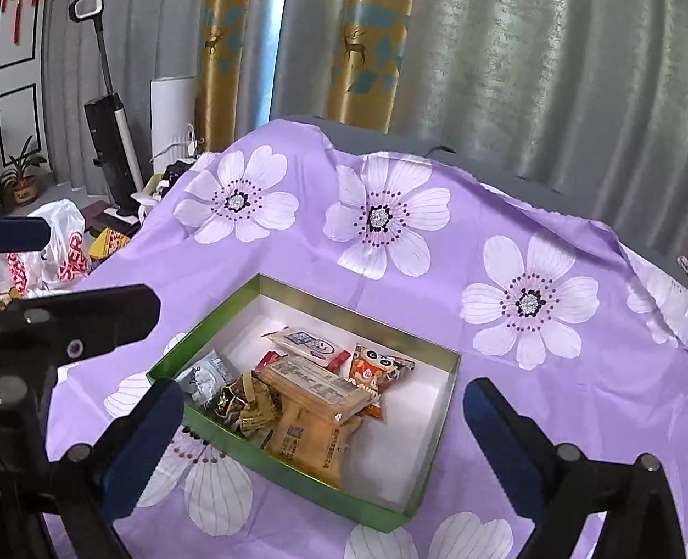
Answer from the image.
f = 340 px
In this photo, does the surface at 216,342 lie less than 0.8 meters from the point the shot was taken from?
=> Yes.
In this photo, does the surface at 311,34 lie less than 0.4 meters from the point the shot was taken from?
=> No.
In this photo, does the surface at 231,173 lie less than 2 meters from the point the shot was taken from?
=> Yes.
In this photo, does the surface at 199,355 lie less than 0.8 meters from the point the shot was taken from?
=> Yes.
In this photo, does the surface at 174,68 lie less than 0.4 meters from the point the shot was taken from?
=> No.
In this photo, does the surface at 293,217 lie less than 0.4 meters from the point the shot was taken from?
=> No.
